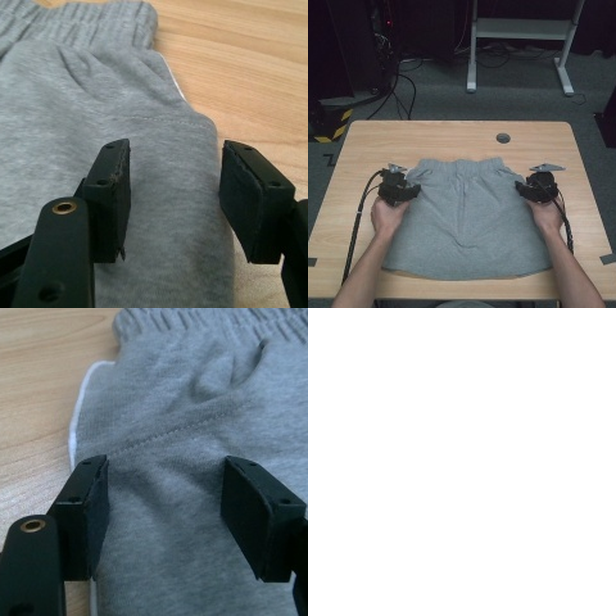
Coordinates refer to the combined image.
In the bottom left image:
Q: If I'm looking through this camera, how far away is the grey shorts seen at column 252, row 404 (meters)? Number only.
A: 0.130
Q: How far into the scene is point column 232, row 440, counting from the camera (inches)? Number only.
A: 4.7
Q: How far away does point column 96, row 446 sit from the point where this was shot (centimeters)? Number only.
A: 10.9
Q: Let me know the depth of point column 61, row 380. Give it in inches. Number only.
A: 5.6
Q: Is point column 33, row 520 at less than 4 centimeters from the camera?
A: Nope
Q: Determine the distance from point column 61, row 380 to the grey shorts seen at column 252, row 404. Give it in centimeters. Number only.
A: 9.6
